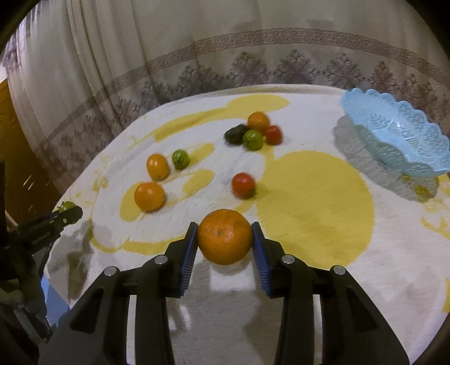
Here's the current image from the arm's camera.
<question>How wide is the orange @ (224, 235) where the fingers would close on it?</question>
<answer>It's about 3.5 cm across.</answer>
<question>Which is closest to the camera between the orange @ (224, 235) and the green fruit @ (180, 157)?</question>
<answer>Pretty sure it's the orange.</answer>
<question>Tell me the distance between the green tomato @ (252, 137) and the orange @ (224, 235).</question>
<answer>That's roughly 16.8 cm.</answer>
